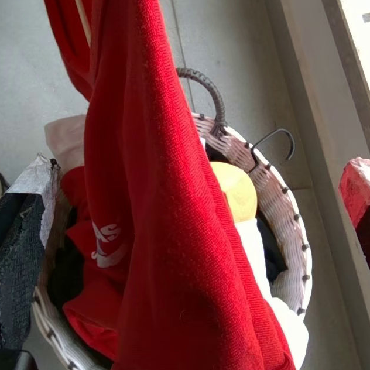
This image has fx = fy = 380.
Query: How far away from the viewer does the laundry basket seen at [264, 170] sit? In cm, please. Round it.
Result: 52 cm
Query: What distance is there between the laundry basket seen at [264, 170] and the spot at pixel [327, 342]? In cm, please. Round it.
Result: 48 cm
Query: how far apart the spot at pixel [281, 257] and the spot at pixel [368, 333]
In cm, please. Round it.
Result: 36 cm
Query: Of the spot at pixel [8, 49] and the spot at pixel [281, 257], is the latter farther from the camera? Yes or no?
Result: no
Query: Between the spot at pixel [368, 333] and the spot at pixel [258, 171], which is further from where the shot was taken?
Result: the spot at pixel [368, 333]
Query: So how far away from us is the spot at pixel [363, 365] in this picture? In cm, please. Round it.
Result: 78 cm
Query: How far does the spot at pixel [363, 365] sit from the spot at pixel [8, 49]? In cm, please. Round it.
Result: 105 cm
